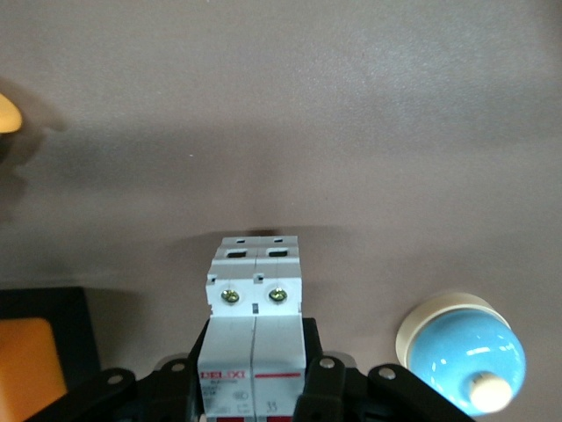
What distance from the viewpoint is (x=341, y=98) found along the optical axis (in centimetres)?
16.4

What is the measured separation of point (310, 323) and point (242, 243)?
0.158ft

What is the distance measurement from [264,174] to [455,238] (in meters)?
0.110

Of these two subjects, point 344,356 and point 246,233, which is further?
point 344,356

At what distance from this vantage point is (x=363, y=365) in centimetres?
20.7

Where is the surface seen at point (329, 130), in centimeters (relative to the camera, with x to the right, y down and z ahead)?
(2.3, -4.0, 16.8)

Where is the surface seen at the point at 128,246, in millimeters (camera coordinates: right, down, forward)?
(-83, 18, 182)

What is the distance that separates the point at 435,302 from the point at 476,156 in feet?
0.272

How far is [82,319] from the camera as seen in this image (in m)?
0.188

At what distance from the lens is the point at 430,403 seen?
94 mm

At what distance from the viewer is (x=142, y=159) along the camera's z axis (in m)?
0.170

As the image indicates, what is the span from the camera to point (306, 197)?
0.177 metres

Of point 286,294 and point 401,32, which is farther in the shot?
point 401,32

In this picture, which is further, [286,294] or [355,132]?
[355,132]

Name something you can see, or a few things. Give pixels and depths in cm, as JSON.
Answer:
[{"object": "circuit breaker", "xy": [253, 300], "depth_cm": 13.2}, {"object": "blue dome", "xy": [461, 352], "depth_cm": 16.8}]

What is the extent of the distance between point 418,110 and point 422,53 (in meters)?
0.026

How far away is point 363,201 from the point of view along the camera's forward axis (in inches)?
7.03

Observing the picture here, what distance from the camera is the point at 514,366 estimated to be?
0.169m
